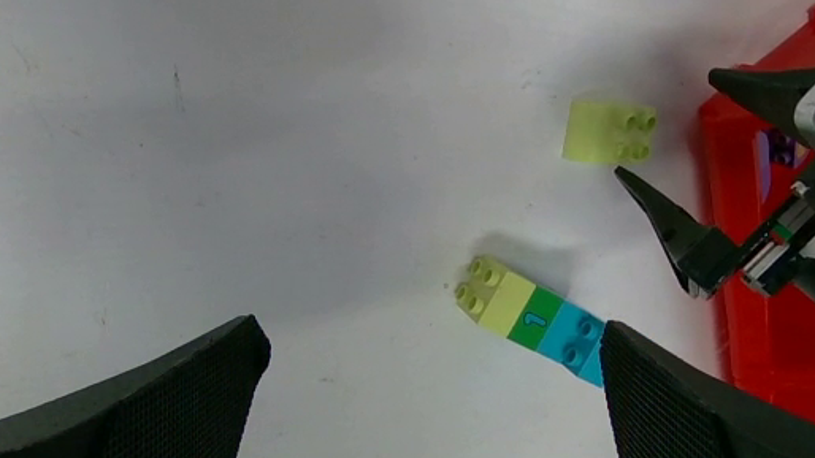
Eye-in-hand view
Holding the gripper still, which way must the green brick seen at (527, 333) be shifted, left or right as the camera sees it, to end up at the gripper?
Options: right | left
left
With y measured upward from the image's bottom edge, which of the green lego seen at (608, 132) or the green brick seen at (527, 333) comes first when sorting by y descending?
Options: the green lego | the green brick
the green lego
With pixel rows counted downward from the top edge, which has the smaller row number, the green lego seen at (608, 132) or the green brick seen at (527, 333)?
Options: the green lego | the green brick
the green lego
